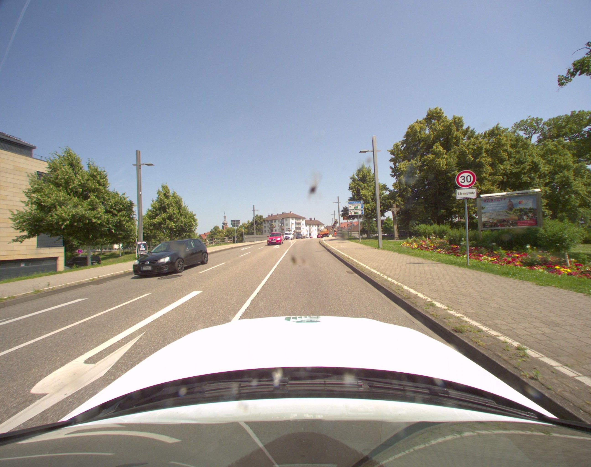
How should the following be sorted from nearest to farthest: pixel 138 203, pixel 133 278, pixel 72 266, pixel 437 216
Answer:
pixel 133 278
pixel 72 266
pixel 138 203
pixel 437 216

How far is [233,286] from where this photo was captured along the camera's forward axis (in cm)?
661

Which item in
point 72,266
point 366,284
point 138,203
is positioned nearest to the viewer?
point 366,284

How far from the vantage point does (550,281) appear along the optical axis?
4.94 metres

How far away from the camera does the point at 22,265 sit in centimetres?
1945

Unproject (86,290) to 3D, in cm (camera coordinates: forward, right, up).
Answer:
(741, -713, -193)

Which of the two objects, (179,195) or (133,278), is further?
(179,195)

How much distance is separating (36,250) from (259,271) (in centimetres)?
2526

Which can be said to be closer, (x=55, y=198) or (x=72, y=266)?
(x=72, y=266)

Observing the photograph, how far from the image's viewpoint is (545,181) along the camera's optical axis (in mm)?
25067

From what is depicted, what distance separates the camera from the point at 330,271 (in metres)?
8.56

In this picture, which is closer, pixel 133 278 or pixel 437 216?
pixel 133 278

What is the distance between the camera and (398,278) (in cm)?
626

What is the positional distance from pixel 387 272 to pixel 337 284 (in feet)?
6.23

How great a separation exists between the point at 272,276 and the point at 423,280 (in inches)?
183

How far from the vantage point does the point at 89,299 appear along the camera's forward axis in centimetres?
600

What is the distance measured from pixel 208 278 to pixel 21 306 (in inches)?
181

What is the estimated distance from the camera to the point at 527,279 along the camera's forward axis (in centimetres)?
529

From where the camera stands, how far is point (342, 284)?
6521 millimetres

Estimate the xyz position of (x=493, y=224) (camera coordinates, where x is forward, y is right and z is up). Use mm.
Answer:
(13599, 11943, 459)

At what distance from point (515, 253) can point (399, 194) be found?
63.9 ft

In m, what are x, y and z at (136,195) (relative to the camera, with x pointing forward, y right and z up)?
(15.14, -11.20, 2.47)

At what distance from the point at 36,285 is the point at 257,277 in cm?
793
